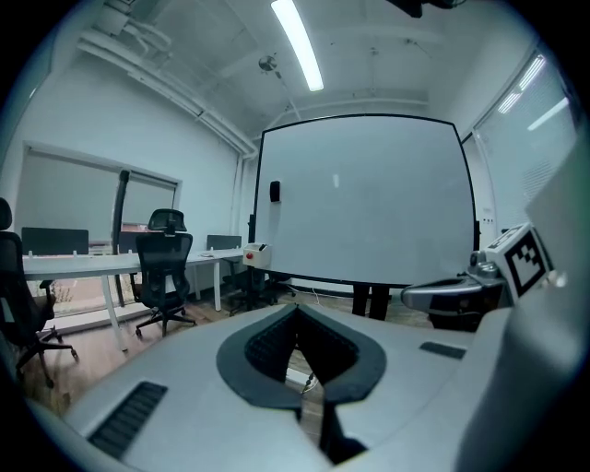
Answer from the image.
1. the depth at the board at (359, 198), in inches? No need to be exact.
23 in
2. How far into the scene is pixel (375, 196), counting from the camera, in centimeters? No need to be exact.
56 cm
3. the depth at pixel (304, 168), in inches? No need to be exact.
27 in
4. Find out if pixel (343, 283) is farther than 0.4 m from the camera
Yes
